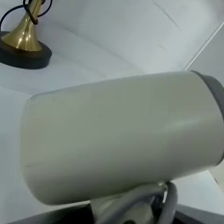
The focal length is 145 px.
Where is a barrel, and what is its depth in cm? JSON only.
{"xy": [123, 137], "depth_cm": 6.4}
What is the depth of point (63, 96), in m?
0.07
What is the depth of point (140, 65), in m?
0.46
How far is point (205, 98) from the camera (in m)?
0.07
